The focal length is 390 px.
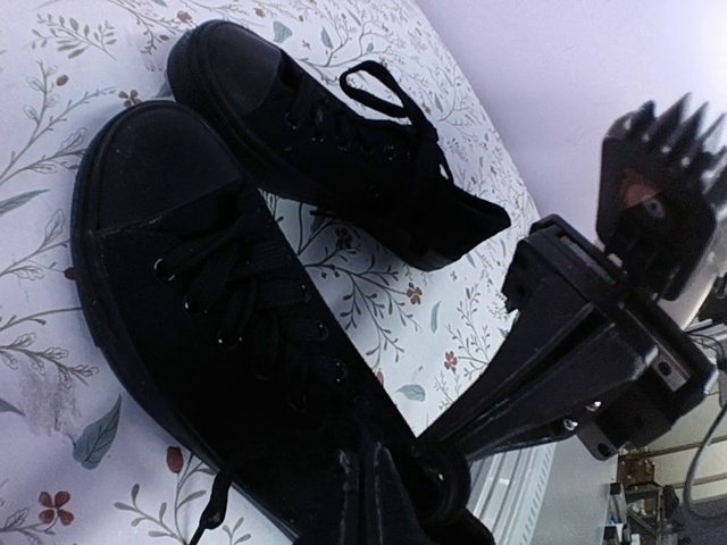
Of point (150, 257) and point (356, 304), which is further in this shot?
point (356, 304)

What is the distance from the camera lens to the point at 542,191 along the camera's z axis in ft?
2.236

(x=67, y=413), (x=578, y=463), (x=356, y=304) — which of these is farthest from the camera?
(x=578, y=463)

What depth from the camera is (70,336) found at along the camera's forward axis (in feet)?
0.385

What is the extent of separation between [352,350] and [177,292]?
7.0 centimetres

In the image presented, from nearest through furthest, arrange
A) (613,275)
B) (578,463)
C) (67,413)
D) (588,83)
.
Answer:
(67,413)
(613,275)
(578,463)
(588,83)

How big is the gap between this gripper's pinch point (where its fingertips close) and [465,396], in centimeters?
4.6

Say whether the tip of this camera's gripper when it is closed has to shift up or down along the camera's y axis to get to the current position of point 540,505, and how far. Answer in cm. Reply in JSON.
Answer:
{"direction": "down", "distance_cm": 21.0}

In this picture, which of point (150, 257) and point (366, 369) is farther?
point (366, 369)

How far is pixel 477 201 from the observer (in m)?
0.263

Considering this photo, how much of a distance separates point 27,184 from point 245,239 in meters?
0.100

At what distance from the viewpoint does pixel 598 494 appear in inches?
20.65

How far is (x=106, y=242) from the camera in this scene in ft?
0.362

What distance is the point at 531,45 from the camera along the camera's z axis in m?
0.560

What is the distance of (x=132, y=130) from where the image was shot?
120mm

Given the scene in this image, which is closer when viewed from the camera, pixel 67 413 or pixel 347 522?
pixel 347 522

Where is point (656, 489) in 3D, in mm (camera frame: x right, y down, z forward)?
(2449, 1841, 2186)

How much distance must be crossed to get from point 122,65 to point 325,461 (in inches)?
8.51

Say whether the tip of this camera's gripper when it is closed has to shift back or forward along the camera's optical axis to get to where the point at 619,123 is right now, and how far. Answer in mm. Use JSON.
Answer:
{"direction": "back", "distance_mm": 22}

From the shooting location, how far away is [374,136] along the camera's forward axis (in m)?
0.214

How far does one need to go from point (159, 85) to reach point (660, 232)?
0.229 meters

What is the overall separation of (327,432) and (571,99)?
0.687 metres

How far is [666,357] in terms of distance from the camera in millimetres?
108

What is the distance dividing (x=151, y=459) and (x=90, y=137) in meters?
0.143

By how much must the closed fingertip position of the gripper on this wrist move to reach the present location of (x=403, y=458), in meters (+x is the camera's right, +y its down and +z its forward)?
(0.017, 0.022, 0.044)

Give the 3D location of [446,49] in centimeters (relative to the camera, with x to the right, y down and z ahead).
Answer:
(15.5, -38.9, 60.5)

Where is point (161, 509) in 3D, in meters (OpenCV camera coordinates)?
(-0.078, 0.096, 0.119)
